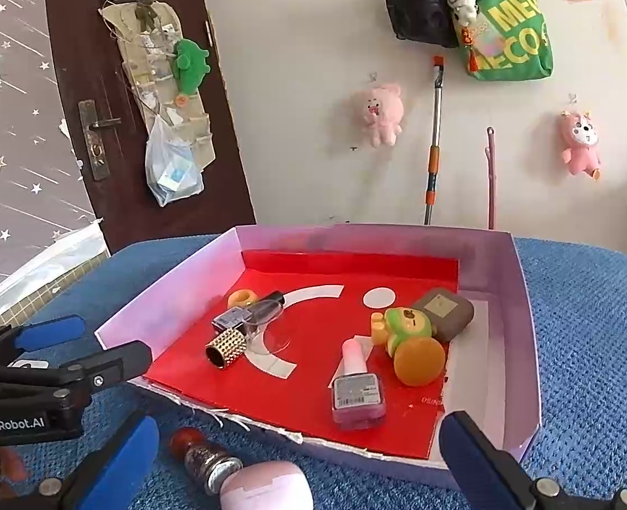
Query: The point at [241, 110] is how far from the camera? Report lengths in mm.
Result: Roughly 1435 millimetres from the viewpoint.
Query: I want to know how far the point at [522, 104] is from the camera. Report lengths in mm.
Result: 992 millimetres, roughly.
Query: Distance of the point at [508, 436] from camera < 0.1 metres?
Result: no
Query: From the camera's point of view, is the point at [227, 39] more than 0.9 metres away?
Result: yes
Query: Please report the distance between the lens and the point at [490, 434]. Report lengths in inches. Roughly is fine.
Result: 7 inches from the camera.
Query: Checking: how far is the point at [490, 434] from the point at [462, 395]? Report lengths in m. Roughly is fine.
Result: About 0.04 metres apart.
